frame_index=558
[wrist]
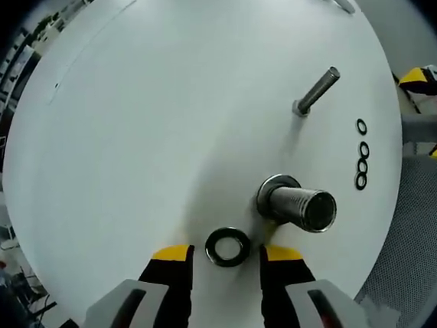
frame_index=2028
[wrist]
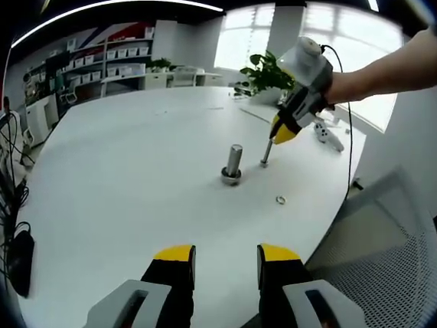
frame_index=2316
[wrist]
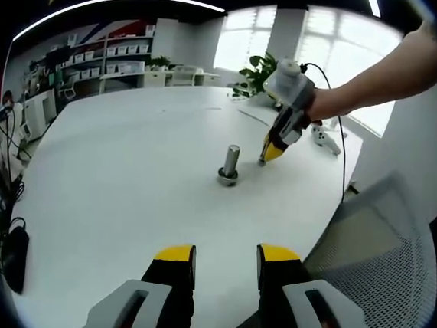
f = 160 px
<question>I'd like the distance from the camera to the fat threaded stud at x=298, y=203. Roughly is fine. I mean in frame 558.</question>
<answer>~0.07 metres</answer>
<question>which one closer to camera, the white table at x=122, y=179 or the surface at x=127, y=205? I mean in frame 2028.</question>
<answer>the surface at x=127, y=205</answer>
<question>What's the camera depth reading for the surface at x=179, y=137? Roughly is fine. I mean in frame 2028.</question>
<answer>~0.41 metres</answer>
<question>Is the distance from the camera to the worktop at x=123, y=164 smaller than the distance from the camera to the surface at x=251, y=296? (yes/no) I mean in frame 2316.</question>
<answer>no</answer>
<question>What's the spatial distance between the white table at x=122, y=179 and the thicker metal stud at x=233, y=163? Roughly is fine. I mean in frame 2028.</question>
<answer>~0.20 metres</answer>
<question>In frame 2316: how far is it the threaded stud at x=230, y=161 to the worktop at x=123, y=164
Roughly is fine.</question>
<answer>~0.20 metres</answer>
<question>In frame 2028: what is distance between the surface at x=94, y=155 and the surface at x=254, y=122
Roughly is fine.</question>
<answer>~0.53 metres</answer>
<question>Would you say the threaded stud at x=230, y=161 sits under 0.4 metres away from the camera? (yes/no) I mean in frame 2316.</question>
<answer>yes</answer>
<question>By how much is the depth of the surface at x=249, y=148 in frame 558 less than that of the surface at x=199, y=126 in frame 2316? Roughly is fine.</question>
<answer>0.35 metres</answer>
